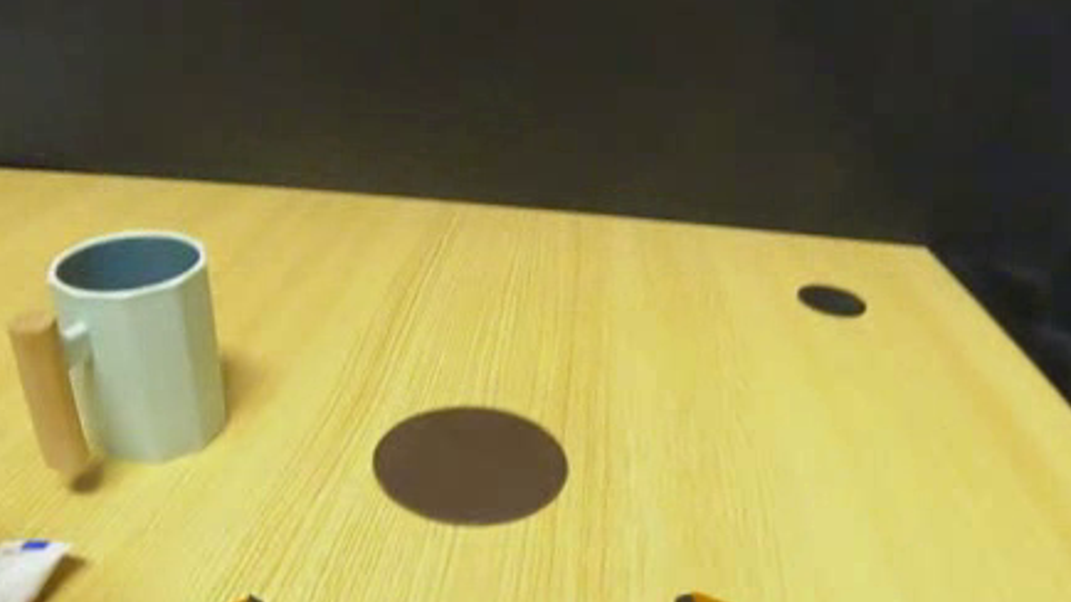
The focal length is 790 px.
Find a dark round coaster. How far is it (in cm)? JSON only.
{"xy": [465, 465], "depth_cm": 35.4}
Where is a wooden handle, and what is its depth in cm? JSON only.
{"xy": [35, 341], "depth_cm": 26.8}
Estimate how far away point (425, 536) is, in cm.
30.8
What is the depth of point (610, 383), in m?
0.427
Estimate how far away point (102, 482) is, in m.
0.322
